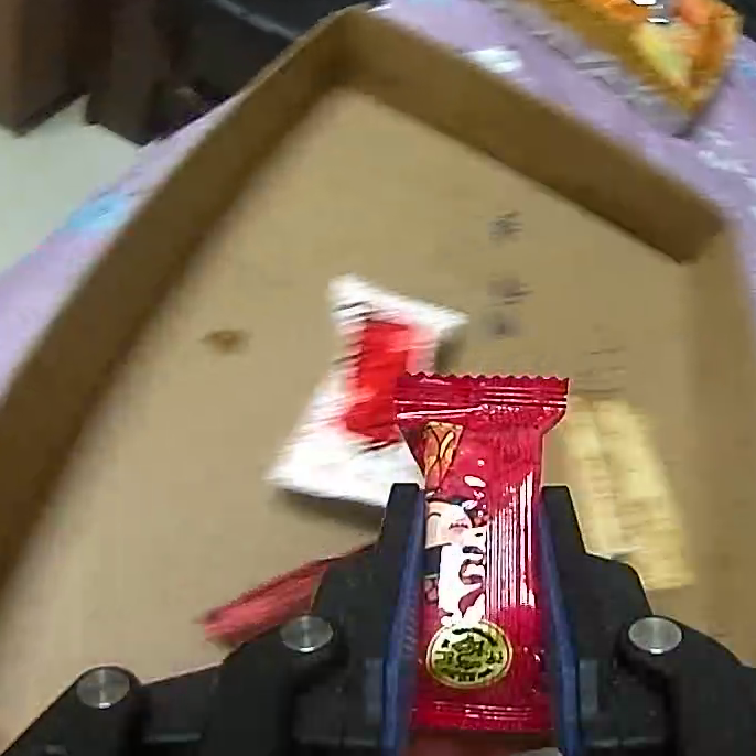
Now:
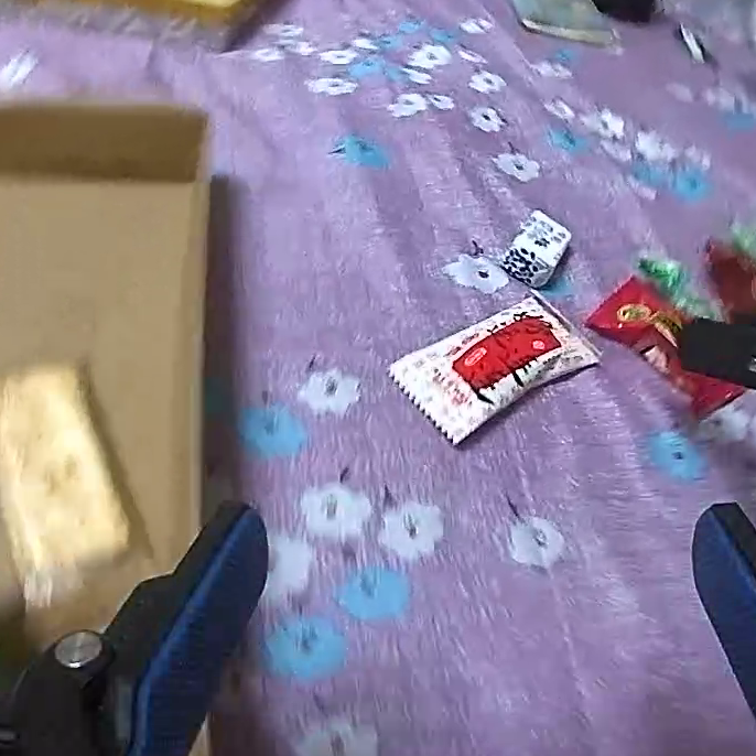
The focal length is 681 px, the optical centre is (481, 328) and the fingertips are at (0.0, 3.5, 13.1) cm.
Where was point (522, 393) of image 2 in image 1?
out of view
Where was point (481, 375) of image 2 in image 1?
out of view
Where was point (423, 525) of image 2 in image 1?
out of view
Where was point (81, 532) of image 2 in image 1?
[658, 567]
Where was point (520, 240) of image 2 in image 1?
out of view
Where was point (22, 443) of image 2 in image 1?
[607, 470]
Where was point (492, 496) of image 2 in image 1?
out of view
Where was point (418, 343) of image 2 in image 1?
out of view
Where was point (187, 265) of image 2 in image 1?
[704, 351]
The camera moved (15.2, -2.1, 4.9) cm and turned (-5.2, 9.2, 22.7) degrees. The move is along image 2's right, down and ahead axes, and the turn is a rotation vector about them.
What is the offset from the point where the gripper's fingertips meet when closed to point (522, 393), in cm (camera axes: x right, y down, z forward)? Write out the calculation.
Match in image 1: out of view, so can't triangulate
Depth ≈ 24.4 cm
Right of the camera = (x - centre x) × depth / focal length = (522 - 481) × 24.4 / 681 = 1.5 cm
Down from the camera = (y - centre y) × depth / focal length = (393 - 328) × 24.4 / 681 = 2.3 cm
Offset = (right, down, depth) - fingertips = (1.5, 2.3, 24.4) - (0.0, 3.5, 13.1) = (1.5, -1.2, 11.3) cm
If I closed now, would that point be between the fingertips? no
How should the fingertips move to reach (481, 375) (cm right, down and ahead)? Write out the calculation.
Match in image 1: out of view, so can't triangulate
Depth ≈ 23.6 cm
Right of the camera = (x - centre x) × depth / focal length = (481 - 481) × 23.6 / 681 = 0.0 cm
Down from the camera = (y - centre y) × depth / focal length = (375 - 328) × 23.6 / 681 = 1.6 cm
Offset = (right, down, depth) - fingertips = (0.0, 1.6, 23.6) - (0.0, 3.5, 13.1) = (0.0, -1.9, 10.5) cm
If I closed now, would that point be between the fingertips? no
